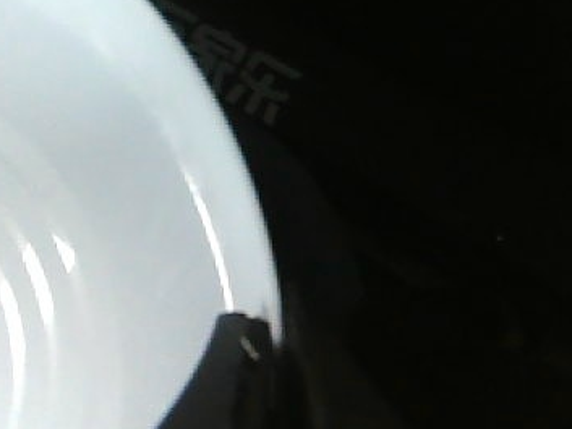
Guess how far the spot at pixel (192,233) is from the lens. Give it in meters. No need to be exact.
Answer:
Around 0.13 m.
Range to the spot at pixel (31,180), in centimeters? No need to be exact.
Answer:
Around 14 cm.
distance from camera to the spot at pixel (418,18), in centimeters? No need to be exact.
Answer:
Around 18 cm.
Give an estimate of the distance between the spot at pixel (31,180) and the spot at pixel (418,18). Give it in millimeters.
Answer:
Around 94 mm.
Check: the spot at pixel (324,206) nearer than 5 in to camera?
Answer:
Nope.
